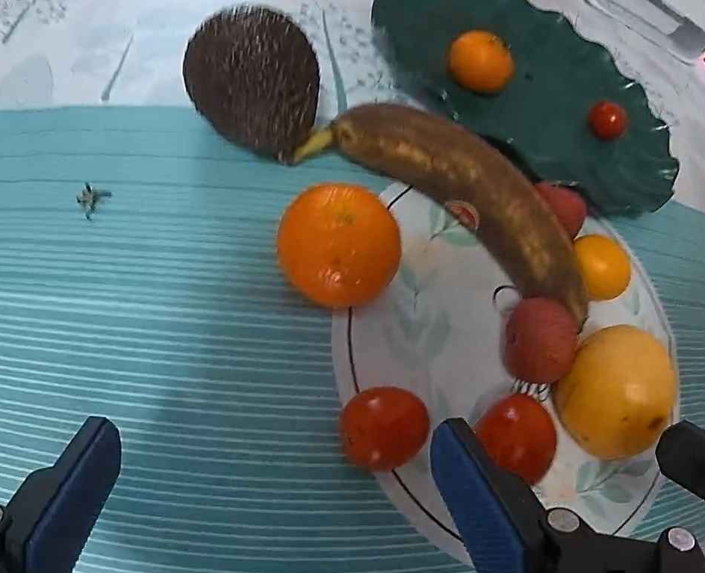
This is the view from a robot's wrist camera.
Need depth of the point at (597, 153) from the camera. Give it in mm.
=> 272 millimeters
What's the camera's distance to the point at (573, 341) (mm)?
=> 165 millimeters
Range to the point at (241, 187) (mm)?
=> 196 millimeters
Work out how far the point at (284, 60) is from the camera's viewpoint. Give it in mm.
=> 171 millimeters
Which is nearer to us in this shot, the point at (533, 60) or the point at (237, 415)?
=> the point at (237, 415)
